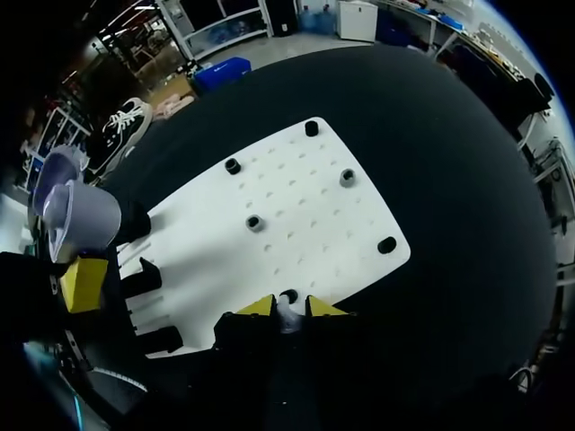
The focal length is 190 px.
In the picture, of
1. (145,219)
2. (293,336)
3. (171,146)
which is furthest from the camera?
(171,146)

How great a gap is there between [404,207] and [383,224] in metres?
0.032

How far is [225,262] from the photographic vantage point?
14.5 cm

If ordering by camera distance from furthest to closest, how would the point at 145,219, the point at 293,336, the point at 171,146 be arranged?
the point at 171,146, the point at 145,219, the point at 293,336

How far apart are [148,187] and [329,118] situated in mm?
238

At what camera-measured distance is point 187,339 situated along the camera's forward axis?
5.24 inches

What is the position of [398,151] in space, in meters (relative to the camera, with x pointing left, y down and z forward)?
(-0.105, -0.073, 0.155)

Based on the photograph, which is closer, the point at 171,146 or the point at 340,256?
the point at 340,256

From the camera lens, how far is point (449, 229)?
0.130m

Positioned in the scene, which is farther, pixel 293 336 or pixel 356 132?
pixel 356 132

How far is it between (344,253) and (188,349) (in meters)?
0.167

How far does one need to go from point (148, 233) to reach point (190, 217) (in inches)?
2.50

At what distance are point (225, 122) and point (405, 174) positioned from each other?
209mm

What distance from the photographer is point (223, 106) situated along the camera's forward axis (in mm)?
209

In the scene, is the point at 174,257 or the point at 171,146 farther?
the point at 171,146

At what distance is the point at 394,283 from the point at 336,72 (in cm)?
27.4

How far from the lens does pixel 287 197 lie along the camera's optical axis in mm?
151

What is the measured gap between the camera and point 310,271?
13.4 cm

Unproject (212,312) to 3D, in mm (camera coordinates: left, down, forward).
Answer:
(66, 72, 137)

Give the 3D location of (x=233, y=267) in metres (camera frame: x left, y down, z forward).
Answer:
(0.046, 0.033, 0.143)

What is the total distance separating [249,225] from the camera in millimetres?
138

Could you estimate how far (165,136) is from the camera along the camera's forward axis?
0.218m

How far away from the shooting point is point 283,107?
189mm
